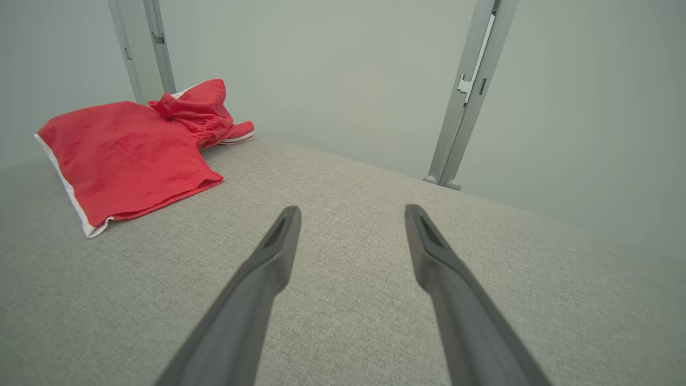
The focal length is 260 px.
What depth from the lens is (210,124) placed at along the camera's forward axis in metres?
0.37

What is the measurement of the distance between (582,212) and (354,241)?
619 mm

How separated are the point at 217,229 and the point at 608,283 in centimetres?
38.5

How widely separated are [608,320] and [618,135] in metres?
0.48

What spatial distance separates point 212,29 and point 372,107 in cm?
48.3

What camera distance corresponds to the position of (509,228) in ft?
0.99

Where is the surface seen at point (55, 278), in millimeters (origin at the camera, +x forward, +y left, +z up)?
(204, 236, -72)

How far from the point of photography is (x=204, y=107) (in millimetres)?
374

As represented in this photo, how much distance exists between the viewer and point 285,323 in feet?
0.61

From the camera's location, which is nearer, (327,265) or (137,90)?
(327,265)

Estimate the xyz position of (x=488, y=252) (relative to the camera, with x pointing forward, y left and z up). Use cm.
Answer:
(26.5, -14.7, -6.2)

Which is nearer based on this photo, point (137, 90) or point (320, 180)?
point (320, 180)

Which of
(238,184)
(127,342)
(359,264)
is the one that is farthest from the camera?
(238,184)

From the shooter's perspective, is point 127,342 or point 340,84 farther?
point 340,84

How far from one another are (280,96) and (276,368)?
2.234ft

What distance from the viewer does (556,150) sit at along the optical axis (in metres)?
0.55

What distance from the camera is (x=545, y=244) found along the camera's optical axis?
0.28 m

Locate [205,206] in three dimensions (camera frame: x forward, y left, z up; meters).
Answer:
(0.290, 0.151, -0.017)

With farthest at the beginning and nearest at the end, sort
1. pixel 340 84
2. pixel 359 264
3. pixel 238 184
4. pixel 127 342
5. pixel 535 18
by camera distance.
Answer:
pixel 340 84 > pixel 535 18 > pixel 238 184 > pixel 359 264 > pixel 127 342

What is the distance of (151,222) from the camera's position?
10.33 inches

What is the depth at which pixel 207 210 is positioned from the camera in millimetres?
284

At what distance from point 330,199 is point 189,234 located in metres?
0.15

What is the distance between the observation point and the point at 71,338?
16.8cm
